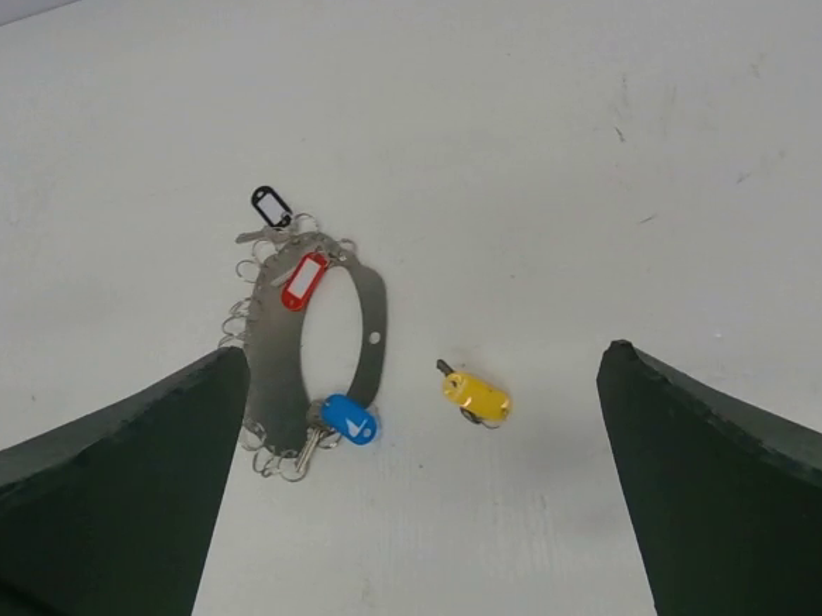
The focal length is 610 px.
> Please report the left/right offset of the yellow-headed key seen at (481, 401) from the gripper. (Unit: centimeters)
Right: 4cm
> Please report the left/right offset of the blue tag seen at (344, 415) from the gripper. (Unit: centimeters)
Left: 6cm
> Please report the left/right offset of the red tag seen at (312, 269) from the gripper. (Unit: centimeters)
Left: 9cm
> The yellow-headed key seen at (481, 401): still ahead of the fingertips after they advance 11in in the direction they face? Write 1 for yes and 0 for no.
0
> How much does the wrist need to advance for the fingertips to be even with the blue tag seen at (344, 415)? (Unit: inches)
Approximately 5in
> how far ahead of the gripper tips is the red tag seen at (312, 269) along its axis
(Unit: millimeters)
Approximately 228mm
